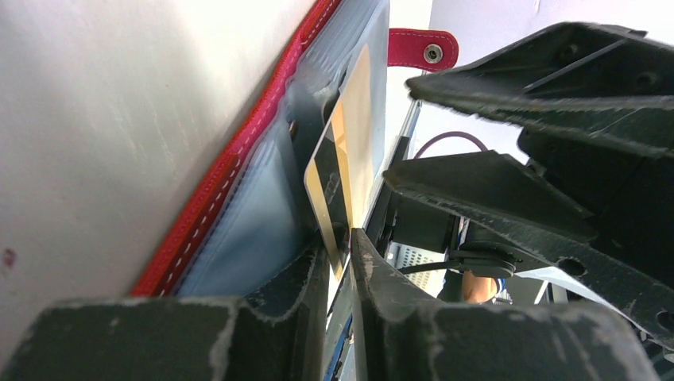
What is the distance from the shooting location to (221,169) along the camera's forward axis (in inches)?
2.91

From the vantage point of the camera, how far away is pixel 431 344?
0.031 metres

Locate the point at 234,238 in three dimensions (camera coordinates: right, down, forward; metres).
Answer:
(-0.023, 0.010, 0.075)

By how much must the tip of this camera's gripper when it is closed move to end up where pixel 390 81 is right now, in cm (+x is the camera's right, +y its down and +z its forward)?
(3.8, -10.2, 11.1)

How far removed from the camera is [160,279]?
0.063 m

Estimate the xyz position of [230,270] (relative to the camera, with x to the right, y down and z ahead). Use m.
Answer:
(-0.025, 0.017, 0.075)

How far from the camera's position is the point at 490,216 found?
13.3 centimetres

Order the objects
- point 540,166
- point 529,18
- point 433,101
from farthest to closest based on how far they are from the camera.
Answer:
point 529,18 → point 540,166 → point 433,101

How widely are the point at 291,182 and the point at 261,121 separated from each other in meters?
0.021

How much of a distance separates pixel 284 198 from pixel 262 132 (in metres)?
0.020

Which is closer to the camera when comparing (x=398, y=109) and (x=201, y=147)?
(x=201, y=147)

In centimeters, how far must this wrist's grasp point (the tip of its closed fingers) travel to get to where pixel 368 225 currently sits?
16.0

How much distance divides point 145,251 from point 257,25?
0.182ft

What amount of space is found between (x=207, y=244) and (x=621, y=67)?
0.149 m

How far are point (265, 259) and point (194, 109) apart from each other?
44mm

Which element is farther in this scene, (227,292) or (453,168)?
(453,168)

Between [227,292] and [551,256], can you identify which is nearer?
[227,292]

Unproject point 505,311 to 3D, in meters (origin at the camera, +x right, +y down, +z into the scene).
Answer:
(0.015, 0.011, 0.032)

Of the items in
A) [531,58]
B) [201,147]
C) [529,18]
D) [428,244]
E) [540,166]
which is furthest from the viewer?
[529,18]

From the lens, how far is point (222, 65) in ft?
0.234

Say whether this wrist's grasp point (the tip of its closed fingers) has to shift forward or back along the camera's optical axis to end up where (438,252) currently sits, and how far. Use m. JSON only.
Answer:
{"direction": "forward", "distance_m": 0.184}

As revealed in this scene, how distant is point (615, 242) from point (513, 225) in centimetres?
3.9

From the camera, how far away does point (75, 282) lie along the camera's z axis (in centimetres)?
5.0

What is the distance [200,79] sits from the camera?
0.066 m

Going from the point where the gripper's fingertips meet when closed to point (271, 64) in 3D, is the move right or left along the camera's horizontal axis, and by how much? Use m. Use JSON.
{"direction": "left", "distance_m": 0.017}

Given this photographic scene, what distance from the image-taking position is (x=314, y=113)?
92 millimetres

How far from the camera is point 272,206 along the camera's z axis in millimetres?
88
